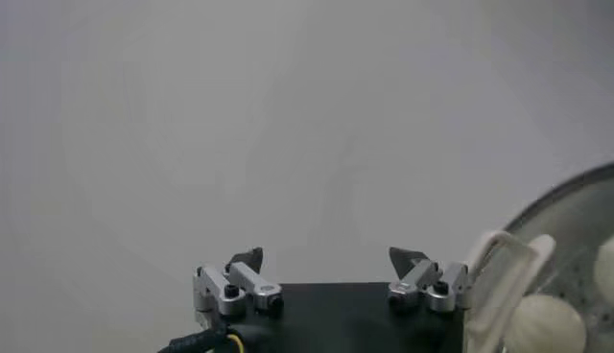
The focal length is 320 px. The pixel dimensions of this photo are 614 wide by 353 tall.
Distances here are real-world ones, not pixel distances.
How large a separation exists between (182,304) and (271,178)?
0.953 ft

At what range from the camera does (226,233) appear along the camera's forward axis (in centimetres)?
61.3

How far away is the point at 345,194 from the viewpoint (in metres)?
0.618

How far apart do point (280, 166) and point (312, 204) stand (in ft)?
0.326

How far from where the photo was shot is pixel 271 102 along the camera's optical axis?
66.0 centimetres

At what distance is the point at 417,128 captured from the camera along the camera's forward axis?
2.108 ft

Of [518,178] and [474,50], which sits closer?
[518,178]

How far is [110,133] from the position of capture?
63.9 cm

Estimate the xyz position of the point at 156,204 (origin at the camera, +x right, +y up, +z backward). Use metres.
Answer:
(-0.306, -0.050, -0.627)

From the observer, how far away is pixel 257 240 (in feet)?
1.994

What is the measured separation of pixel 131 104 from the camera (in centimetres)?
65.2

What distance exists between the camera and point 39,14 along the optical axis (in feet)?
2.248

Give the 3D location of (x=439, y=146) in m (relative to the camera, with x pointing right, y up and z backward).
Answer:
(0.261, 0.067, -0.633)

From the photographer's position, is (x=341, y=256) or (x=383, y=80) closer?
(x=341, y=256)

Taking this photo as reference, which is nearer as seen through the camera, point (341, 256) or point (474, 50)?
point (341, 256)

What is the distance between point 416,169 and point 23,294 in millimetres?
801

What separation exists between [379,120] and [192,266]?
0.468 metres
